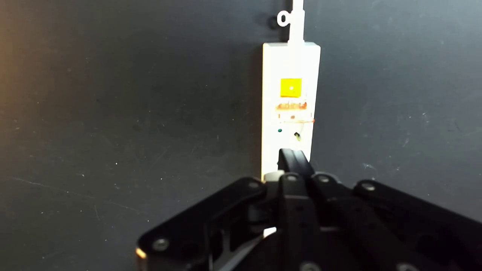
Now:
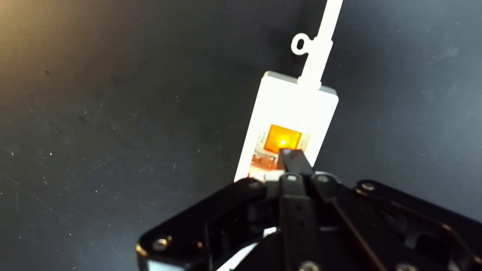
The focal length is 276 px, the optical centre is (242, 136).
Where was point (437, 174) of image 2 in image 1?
[395, 78]
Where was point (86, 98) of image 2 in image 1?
[135, 109]
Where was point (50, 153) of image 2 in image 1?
[116, 163]
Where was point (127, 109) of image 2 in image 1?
[170, 107]
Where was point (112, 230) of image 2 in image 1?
[181, 204]
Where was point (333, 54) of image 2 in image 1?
[307, 18]
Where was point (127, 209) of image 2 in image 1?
[189, 183]
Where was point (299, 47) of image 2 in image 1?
[283, 21]
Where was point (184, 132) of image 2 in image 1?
[218, 109]
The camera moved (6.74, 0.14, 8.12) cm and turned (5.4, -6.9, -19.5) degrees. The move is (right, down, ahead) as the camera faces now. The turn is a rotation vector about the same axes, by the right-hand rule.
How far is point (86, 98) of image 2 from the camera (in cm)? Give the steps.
Match in image 1: (135, 109)
Lens distortion: small
Without the rotation = (135, 109) rotated by (-5.4, 6.9, 19.5) degrees = (182, 108)
Disparity in x = 182 - 86 = 96 px
Pixels from centre = 182 - 242 = -60 px
Depth = (focal length × move right - pixels from centre × move ahead) / disparity = (276 × 6.74 - (-60) × 8.12) / 96 = (1860.24 - (-487.2)) / 96 = 2347.44 / 96 = 24.5 cm
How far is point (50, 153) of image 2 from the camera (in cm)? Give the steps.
Match in image 1: (116, 163)
Lens distortion: small
Without the rotation = (116, 163) rotated by (-5.4, 6.9, 19.5) degrees = (147, 151)
Disparity in x = 147 - 50 = 97 px
Pixels from centre = 147 - 242 = -95 px
Depth = (focal length × move right - pixels from centre × move ahead) / disparity = (276 × 6.74 - (-95) × 8.12) / 97 = (1860.24 - (-771.4)) / 97 = 2631.64 / 97 = 27.1 cm
